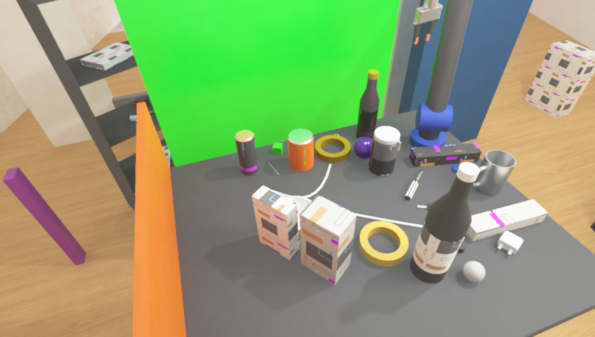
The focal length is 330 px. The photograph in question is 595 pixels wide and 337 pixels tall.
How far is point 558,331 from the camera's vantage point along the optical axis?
1.489 metres

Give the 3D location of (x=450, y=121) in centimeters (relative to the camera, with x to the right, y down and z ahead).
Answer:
(44.4, -13.6, 97.3)

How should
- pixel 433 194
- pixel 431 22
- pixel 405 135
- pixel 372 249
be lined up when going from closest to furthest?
pixel 372 249, pixel 433 194, pixel 405 135, pixel 431 22

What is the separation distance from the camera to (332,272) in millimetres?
701

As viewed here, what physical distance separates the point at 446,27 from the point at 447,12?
37 millimetres

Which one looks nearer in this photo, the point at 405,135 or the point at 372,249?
the point at 372,249

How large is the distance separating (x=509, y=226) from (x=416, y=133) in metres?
0.388

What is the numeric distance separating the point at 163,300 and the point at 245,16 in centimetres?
87.8

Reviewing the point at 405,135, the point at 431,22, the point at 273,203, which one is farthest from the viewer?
the point at 431,22

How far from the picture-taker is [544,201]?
2.048 meters

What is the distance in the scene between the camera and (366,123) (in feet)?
3.444

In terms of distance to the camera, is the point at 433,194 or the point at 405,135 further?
the point at 405,135

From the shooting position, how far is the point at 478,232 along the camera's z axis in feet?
2.548

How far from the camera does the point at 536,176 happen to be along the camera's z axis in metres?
2.212

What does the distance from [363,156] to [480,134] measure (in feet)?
6.537

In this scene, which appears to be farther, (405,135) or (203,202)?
(405,135)

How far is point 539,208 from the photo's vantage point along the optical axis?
82.3 cm

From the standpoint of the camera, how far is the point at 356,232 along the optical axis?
828 mm

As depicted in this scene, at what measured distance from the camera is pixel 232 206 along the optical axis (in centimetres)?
90.4

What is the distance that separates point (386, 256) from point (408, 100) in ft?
5.110

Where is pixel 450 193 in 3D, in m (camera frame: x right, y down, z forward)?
(0.268, 0.044, 0.587)

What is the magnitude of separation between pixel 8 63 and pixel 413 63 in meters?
2.558

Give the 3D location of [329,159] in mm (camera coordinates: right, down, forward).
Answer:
(97, -27, 1017)
